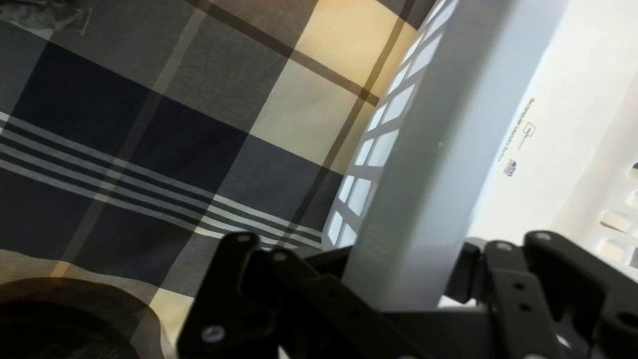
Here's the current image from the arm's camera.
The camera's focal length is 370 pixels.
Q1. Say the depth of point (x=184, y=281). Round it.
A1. about 33 cm

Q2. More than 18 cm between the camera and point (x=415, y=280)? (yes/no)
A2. no

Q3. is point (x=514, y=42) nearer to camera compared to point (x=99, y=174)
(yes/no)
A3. yes

